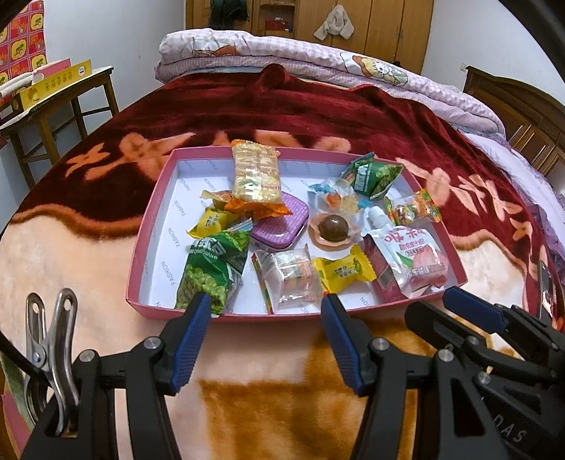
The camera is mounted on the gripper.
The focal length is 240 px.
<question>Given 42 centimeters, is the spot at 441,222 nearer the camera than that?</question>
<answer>yes</answer>
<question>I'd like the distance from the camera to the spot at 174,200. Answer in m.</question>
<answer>0.214 meters or so.</answer>
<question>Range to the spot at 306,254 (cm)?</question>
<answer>It's 16.9 centimeters away.</answer>
